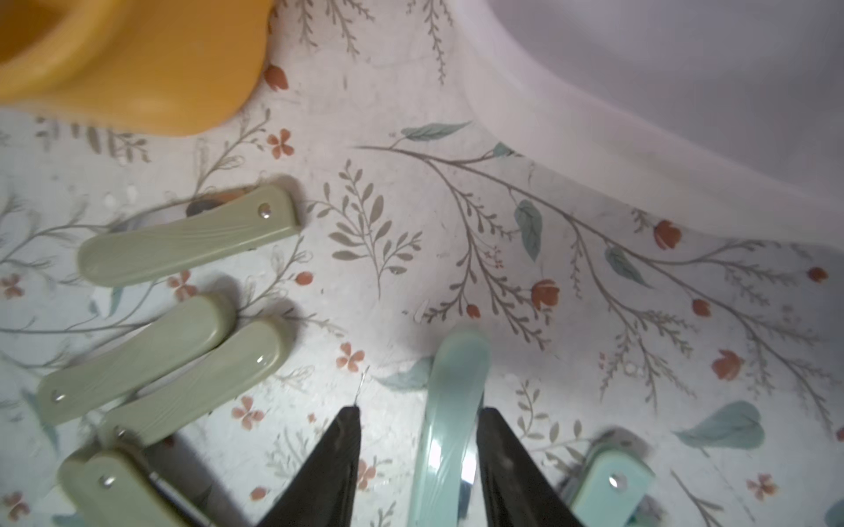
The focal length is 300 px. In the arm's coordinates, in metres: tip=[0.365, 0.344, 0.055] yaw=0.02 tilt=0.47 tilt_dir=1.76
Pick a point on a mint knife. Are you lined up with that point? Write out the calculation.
Mint knife: at (452, 401)
Spot straight below the gripper: (426, 384)
Offset right in the image ≈ 0.012 m
Offset up in the image ≈ -0.006 m
Image right, in the arm's axes = (cos(yaw), sin(yaw)) = (cos(0.02), sin(0.02)) = (1.000, 0.020)
Image up, in the arm's axes = (-sin(yaw), cos(yaw)) = (-0.020, 1.000)
Move = offset right × image right + offset up × image up = 0.012 × (1.000, 0.020) + (-0.006) × (-0.020, 1.000) = (0.012, -0.006) m
New position = tip + move = (0.365, 0.344) + (0.012, -0.006) = (0.377, 0.338) m
Distance to move = √(0.012² + (-0.006)²) = 0.013 m
Lined up (within 0.02 m)? 0.013 < 0.02, so yes
